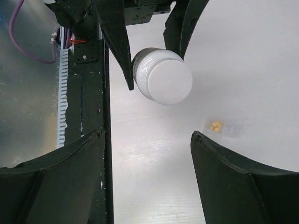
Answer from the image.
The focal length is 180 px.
Between the spot at (176,116) and the white cap near (168,81), the nearer to the camera turns out to be the white cap near (168,81).
The spot at (74,121) lies at roughly 469 mm from the camera.
Relative to the camera, the spot at (209,104) sits at a depth of 432 mm.
As the crow flies, the spot at (184,24) to the white cap near (168,81) is 68 mm.
